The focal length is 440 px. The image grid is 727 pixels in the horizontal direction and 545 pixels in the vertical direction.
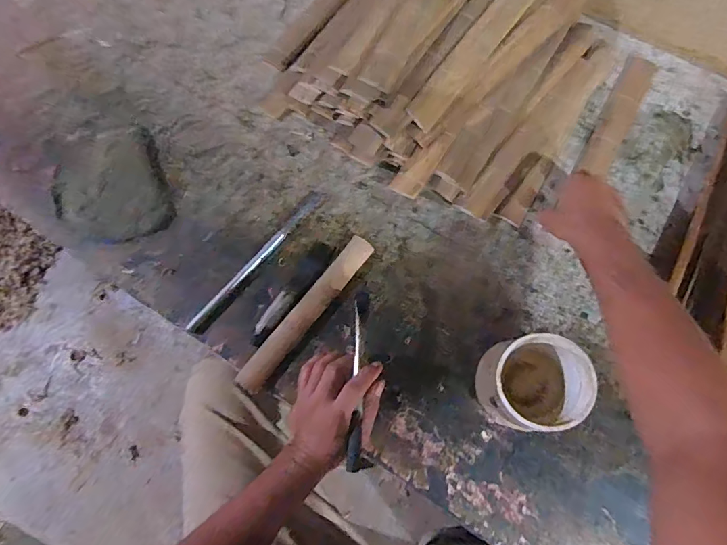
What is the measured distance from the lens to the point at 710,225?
53.9 centimetres

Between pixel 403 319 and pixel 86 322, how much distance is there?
0.917 m

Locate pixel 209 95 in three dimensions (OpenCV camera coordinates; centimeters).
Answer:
(-23.3, -27.1, 68.1)

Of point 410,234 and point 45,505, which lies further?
point 45,505

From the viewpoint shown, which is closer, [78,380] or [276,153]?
[276,153]

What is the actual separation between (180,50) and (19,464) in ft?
3.169

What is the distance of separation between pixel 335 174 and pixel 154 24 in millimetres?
400

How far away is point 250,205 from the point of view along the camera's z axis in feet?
2.004

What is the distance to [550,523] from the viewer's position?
47.9 centimetres

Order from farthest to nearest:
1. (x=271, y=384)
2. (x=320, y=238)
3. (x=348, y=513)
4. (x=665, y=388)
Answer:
1. (x=348, y=513)
2. (x=320, y=238)
3. (x=271, y=384)
4. (x=665, y=388)

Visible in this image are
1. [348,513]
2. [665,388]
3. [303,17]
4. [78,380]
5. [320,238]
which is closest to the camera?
[665,388]

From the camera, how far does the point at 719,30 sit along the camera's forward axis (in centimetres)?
59.0

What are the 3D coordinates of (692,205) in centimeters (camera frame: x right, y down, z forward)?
(44.7, -9.0, 56.8)

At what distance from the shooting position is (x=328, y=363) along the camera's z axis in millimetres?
480

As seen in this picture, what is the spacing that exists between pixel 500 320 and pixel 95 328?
1008 millimetres

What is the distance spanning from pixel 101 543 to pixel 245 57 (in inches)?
40.61

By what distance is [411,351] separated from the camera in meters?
0.546

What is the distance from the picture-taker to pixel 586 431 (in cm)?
50.2

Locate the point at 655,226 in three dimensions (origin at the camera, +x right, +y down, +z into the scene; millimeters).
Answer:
(400, -62, 576)

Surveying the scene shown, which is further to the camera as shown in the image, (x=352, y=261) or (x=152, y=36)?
(x=152, y=36)

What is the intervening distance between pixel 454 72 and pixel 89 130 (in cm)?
52.8

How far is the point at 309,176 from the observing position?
624 millimetres

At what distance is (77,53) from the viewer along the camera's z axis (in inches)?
27.64
